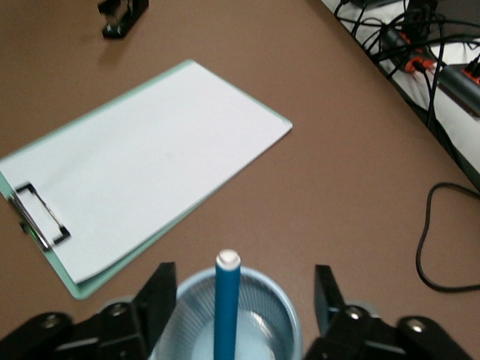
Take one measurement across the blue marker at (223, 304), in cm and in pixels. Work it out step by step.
Physical size ~ 1.4 cm
Edge pixels: (215, 304), (237, 305)
Size in pixels = sqrt((237 - 215)**2 + (305 - 304)**2) = 22 px
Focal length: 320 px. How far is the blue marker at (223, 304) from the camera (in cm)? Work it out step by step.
Depth = focal length * physical size / size in pixels = 320 * 1.4 / 22 = 20.4 cm
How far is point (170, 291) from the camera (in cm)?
14.8
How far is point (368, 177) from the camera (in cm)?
38.2
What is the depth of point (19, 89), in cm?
47.3
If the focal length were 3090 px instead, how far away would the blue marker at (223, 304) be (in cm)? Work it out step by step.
Depth = focal length * physical size / size in pixels = 3090 * 1.4 / 22 = 196.6 cm
